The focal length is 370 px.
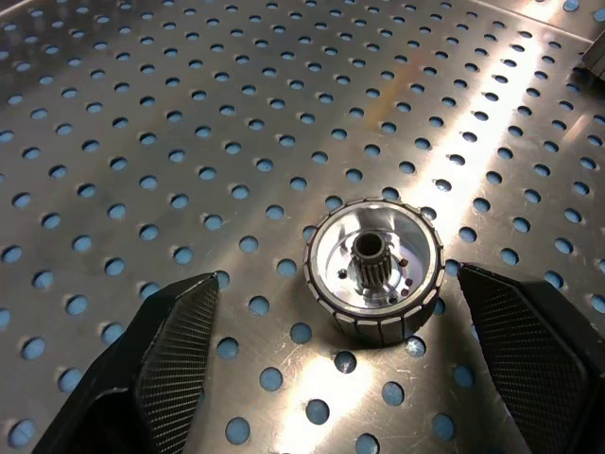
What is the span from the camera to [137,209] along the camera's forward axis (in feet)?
0.450

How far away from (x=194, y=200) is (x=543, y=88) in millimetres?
168

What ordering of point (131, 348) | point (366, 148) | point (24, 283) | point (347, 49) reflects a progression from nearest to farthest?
1. point (131, 348)
2. point (24, 283)
3. point (366, 148)
4. point (347, 49)

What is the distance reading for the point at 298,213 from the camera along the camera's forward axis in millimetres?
137

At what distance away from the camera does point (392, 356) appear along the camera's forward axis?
0.107 meters

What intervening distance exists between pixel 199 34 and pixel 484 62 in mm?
145

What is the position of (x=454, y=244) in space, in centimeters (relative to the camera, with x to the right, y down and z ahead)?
(5.3, 0.6, 13.0)

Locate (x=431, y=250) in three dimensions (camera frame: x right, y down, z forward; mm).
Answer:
(34, 6, 100)

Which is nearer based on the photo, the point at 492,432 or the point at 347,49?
the point at 492,432

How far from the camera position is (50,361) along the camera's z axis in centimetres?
10.9

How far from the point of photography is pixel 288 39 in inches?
7.57

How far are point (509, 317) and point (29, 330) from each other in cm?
13.4

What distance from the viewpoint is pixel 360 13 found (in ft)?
0.672

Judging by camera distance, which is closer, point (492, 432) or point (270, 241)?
point (492, 432)

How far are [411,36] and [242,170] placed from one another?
123 mm

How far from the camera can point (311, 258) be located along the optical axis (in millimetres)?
103

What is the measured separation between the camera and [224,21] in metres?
0.198

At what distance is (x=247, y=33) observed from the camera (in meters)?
0.193

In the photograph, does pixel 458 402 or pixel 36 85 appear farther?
pixel 36 85

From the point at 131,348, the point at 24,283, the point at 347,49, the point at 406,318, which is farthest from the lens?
the point at 347,49

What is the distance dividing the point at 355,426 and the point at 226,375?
0.038 m

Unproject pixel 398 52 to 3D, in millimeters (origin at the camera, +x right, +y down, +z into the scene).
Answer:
(48, -90, 189)

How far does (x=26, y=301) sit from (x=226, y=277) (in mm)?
64
